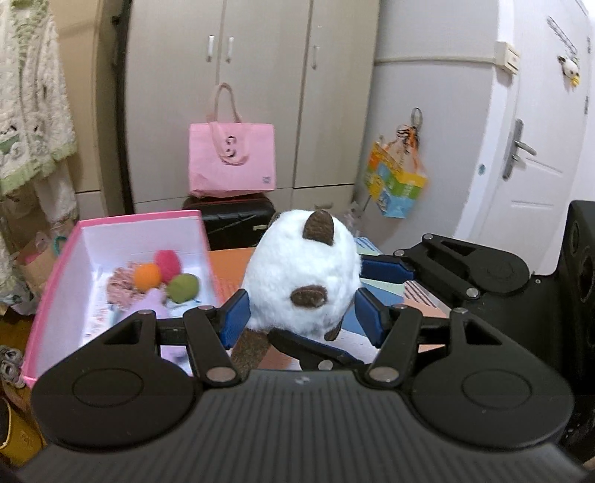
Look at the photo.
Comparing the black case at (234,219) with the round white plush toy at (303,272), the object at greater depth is the black case.
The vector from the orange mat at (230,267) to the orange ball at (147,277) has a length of 0.16 m.
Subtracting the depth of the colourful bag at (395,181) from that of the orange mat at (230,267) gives -0.47 m.
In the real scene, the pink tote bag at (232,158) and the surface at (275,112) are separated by 0.27 m, point to point.
